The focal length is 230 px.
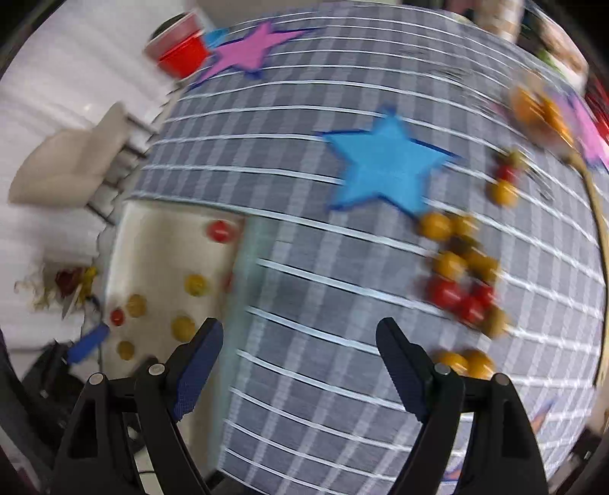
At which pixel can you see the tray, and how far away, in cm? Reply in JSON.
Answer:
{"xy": [160, 243], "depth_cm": 24.3}

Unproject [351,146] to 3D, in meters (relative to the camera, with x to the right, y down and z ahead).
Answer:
(0.048, -0.105, 0.197)

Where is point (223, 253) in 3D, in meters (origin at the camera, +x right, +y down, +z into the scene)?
(-0.073, -0.005, 0.215)

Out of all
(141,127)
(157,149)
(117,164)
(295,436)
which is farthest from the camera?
(117,164)

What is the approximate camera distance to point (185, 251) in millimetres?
229

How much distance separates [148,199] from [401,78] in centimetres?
32.4

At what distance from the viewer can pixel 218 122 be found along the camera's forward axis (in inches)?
9.84

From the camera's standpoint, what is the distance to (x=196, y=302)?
0.216 meters

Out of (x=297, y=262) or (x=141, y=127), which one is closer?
(x=297, y=262)

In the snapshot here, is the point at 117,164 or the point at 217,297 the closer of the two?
the point at 217,297

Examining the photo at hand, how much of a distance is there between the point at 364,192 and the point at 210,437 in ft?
0.894

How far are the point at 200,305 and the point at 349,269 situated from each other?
14.7 cm

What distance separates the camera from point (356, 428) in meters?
0.161

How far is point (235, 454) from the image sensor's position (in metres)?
0.185

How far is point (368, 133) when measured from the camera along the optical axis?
193 mm

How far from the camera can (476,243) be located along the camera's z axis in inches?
5.57

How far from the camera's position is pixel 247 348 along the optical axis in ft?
0.649
